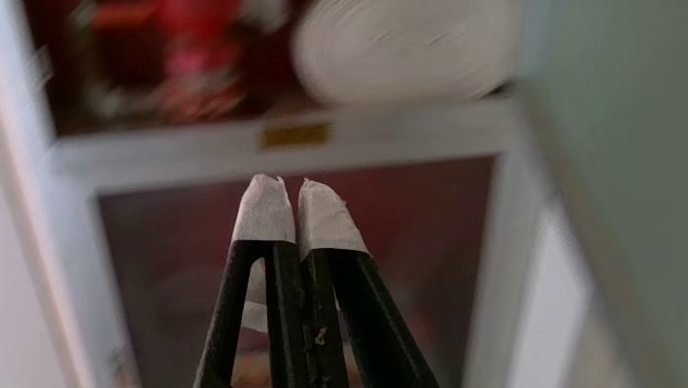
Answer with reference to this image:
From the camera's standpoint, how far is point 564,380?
2.979 feet

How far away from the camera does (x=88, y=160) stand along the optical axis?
2.577 feet

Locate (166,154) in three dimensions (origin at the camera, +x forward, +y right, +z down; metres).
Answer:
(0.801, -0.231, -0.052)

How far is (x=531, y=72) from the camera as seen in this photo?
0.82 m

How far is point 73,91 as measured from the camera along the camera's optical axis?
2.675 ft

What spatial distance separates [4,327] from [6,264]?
0.15 meters

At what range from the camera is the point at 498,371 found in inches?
42.81

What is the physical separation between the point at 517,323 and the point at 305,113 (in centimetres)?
48.9

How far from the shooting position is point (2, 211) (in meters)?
1.02

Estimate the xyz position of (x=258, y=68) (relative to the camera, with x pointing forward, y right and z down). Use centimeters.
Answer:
(91.1, -12.4, -18.0)

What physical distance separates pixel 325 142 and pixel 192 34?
0.711ft

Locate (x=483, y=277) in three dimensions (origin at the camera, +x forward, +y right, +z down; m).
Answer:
(0.995, 0.205, 0.127)

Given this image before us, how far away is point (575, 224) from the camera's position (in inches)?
25.31

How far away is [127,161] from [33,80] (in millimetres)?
153

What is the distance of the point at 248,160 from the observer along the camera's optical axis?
825 millimetres

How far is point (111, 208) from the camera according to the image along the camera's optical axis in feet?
2.71

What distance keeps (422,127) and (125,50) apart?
411 mm

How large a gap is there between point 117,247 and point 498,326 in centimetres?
60.3
